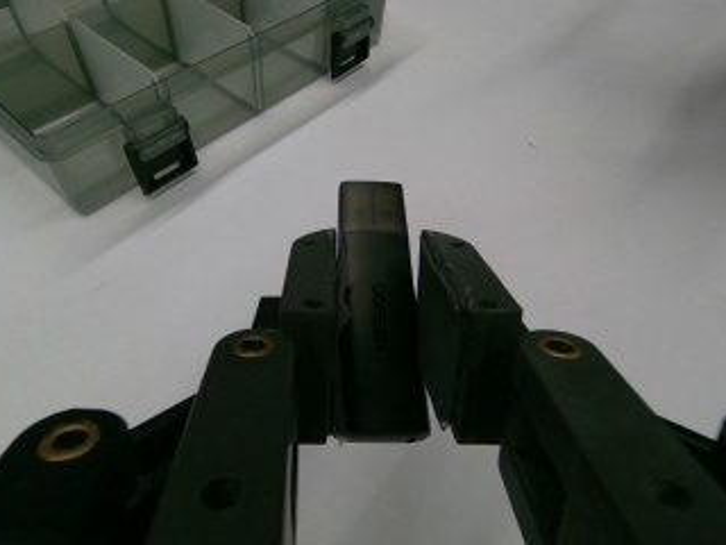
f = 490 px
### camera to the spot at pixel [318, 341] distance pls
Around 7.6 cm.

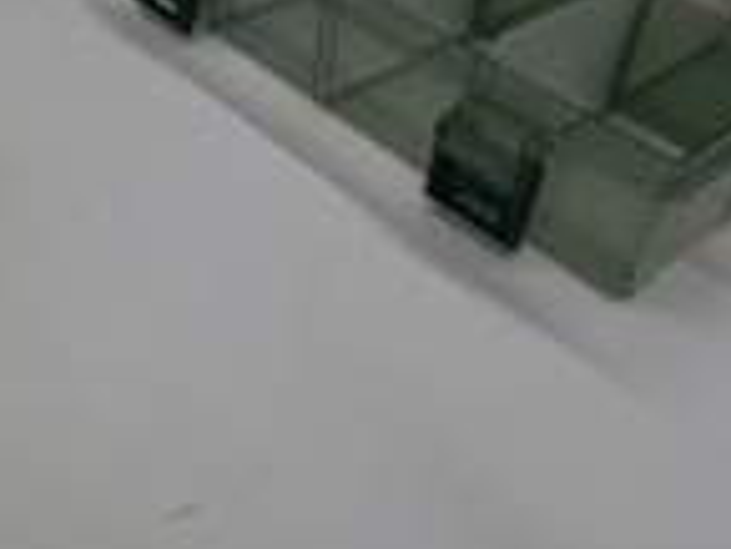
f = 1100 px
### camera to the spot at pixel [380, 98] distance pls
Around 27.8 cm.

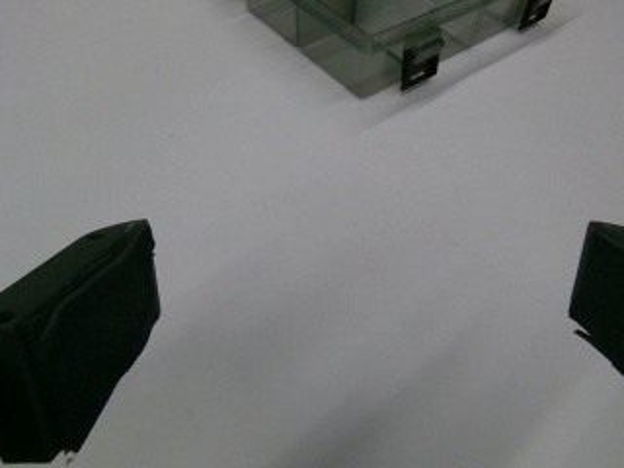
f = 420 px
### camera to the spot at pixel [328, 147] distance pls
Around 22.4 cm.

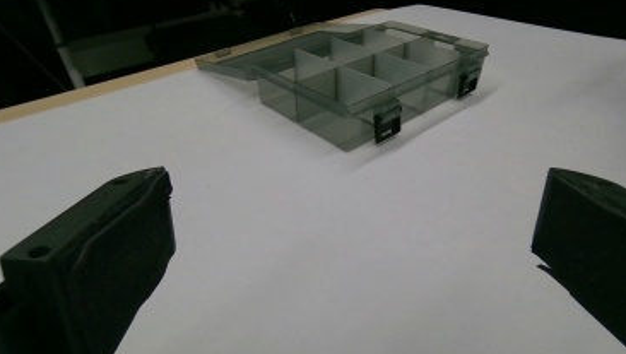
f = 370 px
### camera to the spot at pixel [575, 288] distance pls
Around 7.6 cm.

